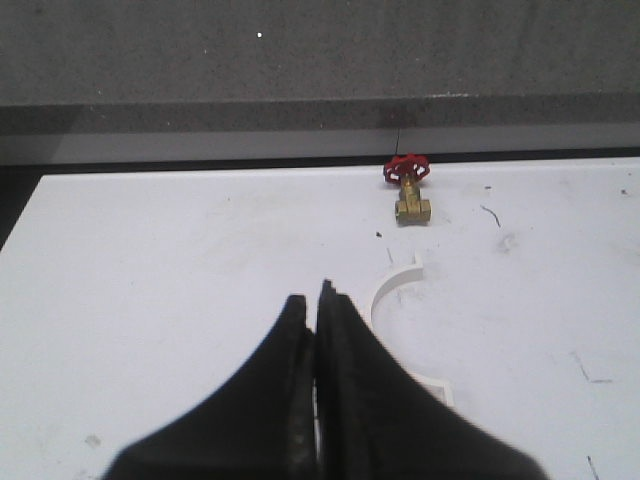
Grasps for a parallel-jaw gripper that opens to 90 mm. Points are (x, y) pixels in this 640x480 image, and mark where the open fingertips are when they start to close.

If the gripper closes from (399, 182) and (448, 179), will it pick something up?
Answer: No

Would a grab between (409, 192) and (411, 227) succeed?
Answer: No

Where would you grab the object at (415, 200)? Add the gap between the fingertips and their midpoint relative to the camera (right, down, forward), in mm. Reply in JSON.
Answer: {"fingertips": [[380, 198], [447, 215]], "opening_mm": 73, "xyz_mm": [100, -12, 529]}

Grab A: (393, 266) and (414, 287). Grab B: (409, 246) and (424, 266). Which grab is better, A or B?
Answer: A

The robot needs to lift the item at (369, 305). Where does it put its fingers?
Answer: [[382, 270], [399, 291]]

